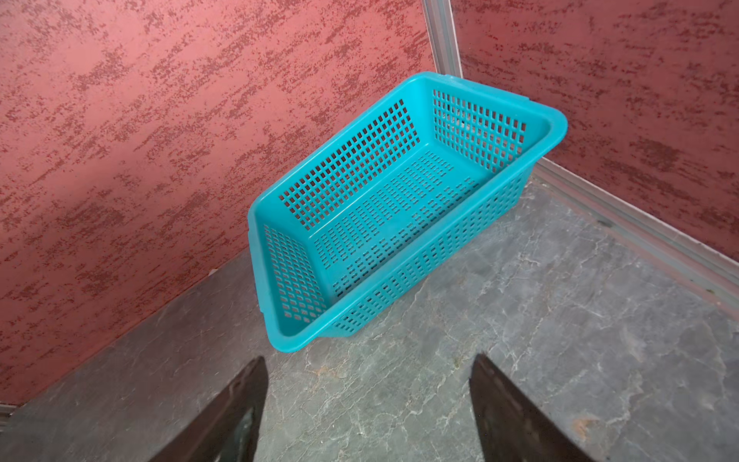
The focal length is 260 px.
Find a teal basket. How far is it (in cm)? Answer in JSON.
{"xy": [414, 178], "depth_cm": 44.2}
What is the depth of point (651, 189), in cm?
28.8
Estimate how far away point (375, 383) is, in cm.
28.9
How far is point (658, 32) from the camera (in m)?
0.211
